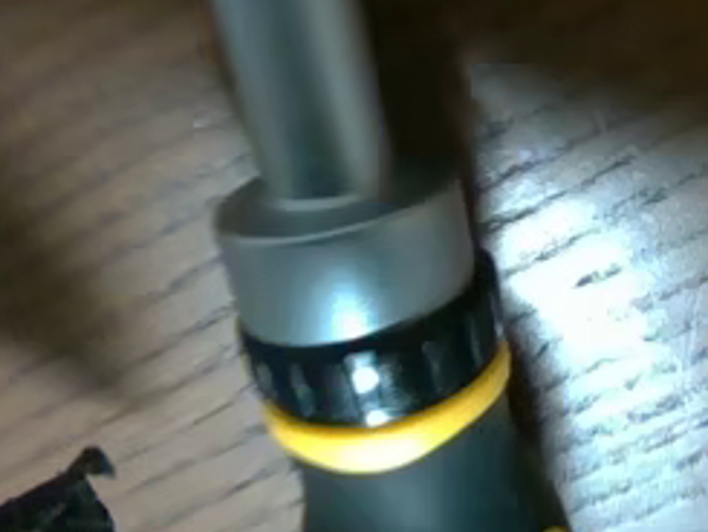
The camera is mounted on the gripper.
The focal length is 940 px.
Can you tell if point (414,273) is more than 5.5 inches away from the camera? no
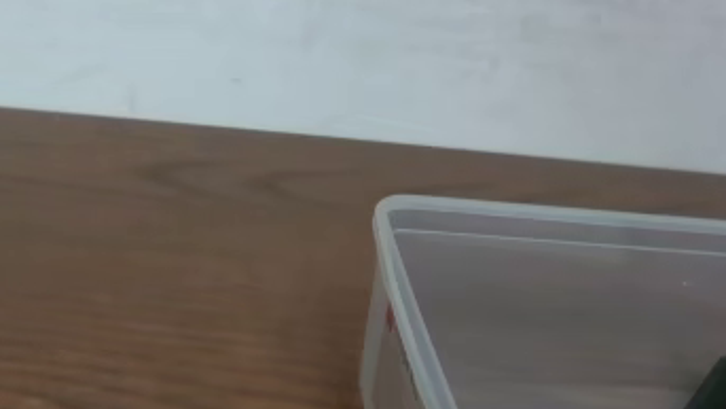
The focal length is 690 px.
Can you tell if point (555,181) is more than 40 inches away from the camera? no
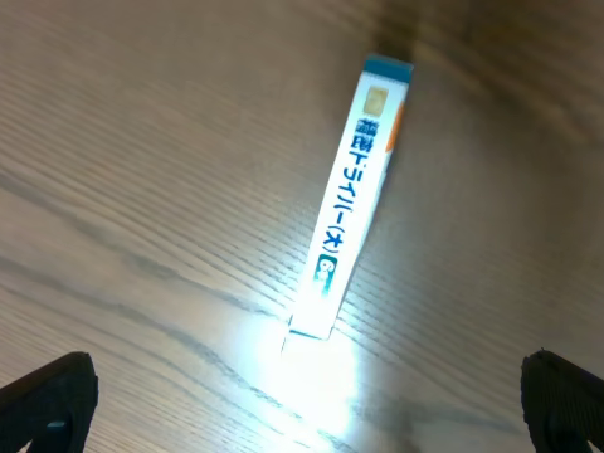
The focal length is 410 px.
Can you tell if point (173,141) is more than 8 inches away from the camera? yes
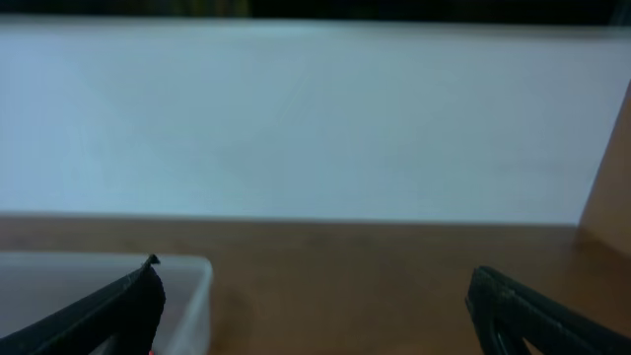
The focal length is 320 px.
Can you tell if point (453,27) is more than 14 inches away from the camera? yes
